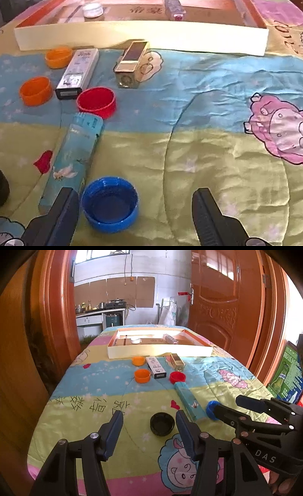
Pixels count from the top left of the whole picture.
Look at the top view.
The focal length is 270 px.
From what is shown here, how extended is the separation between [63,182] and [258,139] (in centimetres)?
13.3

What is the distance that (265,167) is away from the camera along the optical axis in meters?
0.16

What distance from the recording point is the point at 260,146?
0.568 feet

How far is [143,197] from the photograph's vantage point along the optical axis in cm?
14.8

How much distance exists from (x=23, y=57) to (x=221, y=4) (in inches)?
12.18

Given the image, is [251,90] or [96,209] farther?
[251,90]

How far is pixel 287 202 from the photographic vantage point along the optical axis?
5.50 inches

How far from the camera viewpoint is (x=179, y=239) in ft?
0.42

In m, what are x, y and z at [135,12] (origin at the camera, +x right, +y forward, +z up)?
(-0.022, 0.360, 0.159)

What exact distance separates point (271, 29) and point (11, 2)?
2190 mm

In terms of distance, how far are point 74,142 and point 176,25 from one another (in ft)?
0.53

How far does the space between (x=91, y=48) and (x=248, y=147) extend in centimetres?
20.7

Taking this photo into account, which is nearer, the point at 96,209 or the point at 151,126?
the point at 96,209

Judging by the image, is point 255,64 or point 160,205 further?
point 255,64

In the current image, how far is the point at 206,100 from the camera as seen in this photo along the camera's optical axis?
21.0cm

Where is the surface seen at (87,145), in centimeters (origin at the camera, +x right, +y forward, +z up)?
(-4.2, 17.0, -1.5)

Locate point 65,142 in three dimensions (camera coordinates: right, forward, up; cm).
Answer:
(-5.7, 17.0, -1.3)

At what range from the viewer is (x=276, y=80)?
0.765ft

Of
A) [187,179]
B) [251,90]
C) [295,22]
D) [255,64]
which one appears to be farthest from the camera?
[295,22]

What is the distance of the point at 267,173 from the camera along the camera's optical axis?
0.512ft

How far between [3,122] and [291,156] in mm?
228

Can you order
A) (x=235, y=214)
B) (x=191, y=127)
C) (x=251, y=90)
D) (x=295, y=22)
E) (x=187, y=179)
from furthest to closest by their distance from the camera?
(x=295, y=22) > (x=251, y=90) > (x=191, y=127) > (x=187, y=179) > (x=235, y=214)

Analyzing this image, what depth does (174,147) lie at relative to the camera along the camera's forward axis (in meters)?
0.18
